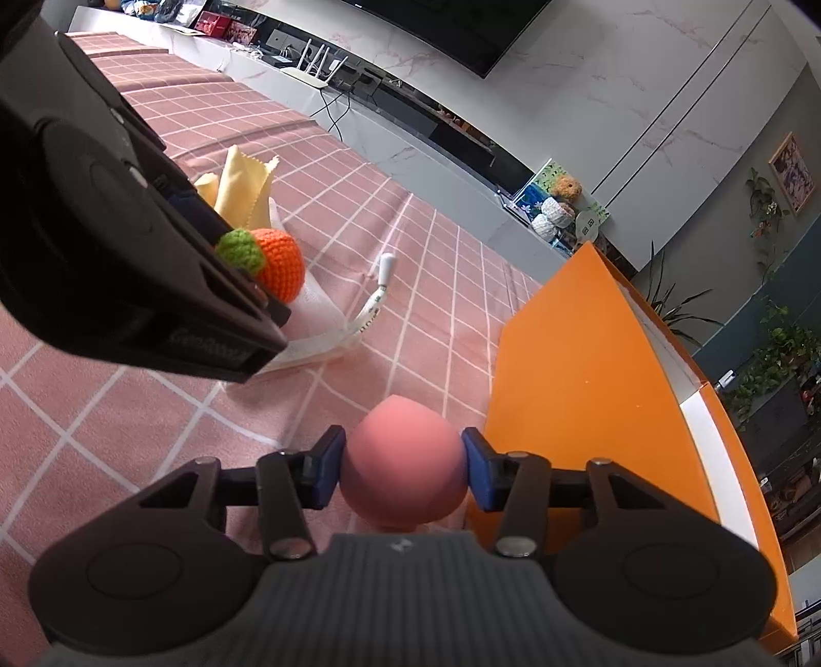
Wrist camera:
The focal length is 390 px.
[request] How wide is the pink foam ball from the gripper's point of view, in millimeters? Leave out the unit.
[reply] 44
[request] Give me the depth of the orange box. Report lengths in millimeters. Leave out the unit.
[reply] 158
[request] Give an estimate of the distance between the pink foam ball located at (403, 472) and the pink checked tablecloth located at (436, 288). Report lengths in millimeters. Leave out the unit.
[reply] 241
